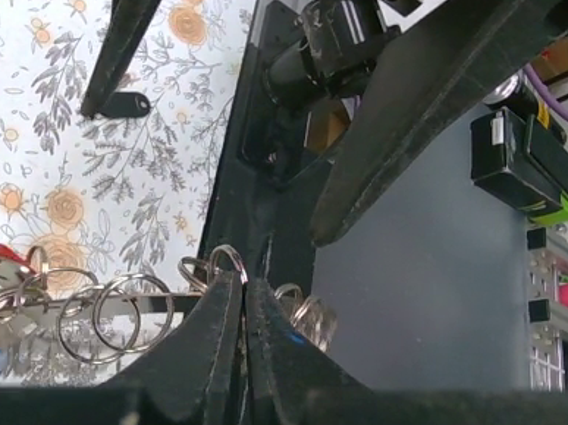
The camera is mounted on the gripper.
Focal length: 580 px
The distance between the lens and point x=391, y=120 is 5.9 in.
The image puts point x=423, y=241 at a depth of 26.9 in.
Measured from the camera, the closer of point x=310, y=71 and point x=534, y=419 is point x=534, y=419.
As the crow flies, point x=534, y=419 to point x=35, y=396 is 1.1 in.
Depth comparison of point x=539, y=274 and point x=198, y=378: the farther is point x=539, y=274.
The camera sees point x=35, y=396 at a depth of 1.3 in.
